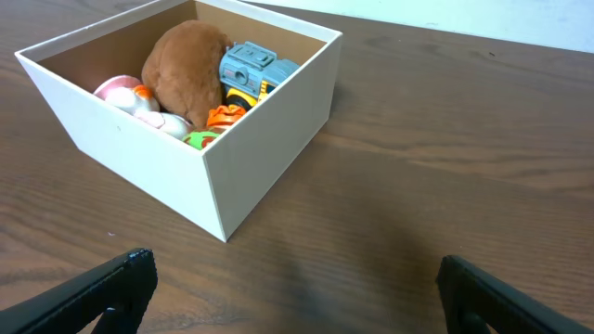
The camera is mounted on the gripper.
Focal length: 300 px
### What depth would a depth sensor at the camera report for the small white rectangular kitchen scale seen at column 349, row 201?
no small white rectangular kitchen scale in this image

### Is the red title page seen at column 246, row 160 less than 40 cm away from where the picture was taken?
not in frame

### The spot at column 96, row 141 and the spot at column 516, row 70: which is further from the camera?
the spot at column 516, row 70

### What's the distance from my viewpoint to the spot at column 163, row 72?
27.5 cm

